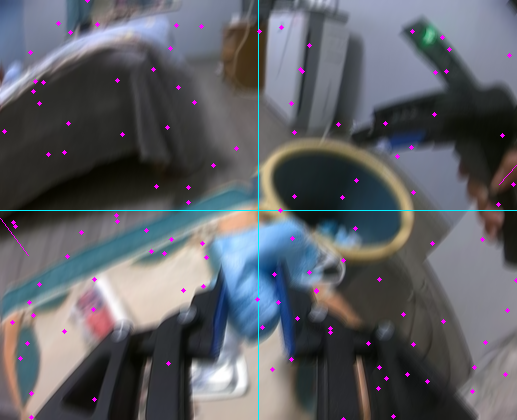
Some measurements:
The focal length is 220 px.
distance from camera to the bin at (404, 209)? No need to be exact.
Around 32 centimeters
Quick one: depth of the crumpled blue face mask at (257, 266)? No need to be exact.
Around 12 centimeters
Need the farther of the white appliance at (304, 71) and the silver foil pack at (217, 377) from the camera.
The white appliance
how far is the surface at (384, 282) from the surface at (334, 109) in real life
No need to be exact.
Around 82 centimeters
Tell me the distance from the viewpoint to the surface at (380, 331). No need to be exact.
Around 7 centimeters
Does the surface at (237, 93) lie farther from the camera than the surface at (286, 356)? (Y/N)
Y
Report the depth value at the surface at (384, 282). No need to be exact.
Around 50 centimeters
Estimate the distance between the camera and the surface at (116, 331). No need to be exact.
Around 6 centimeters
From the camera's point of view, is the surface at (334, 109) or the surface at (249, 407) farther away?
The surface at (334, 109)
